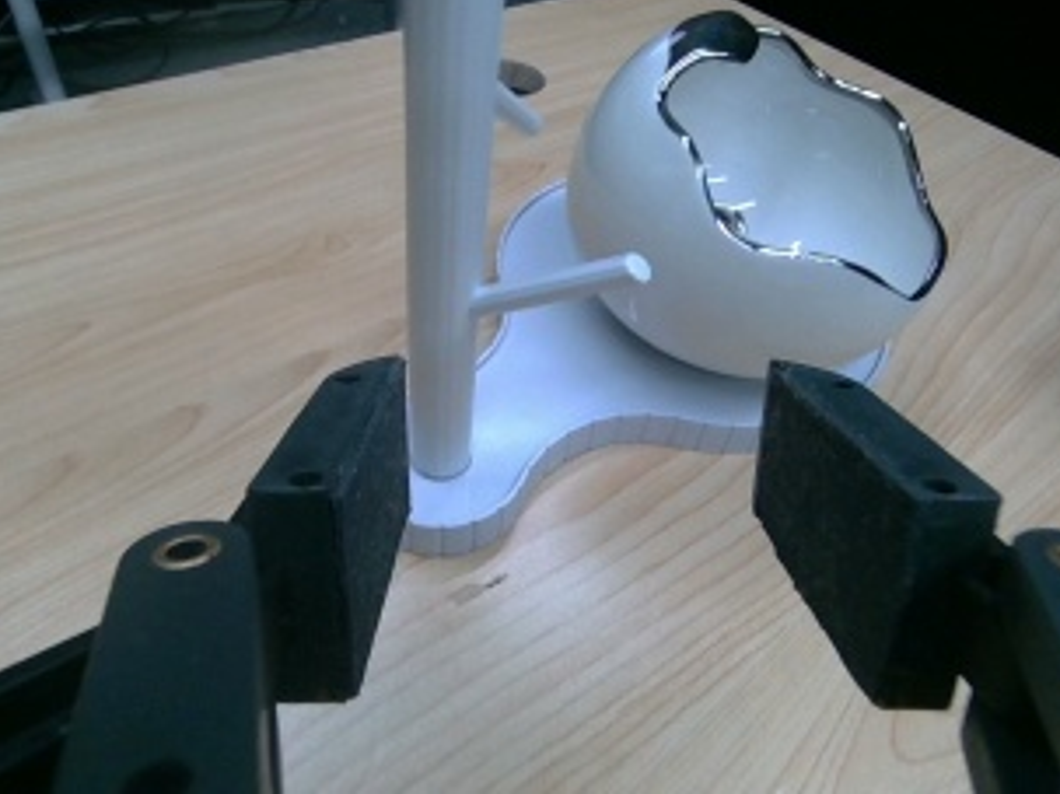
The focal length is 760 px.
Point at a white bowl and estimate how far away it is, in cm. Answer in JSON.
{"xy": [743, 176], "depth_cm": 31.2}
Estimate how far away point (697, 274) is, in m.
0.226
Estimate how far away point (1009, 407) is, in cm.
31.1
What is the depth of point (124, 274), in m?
0.312
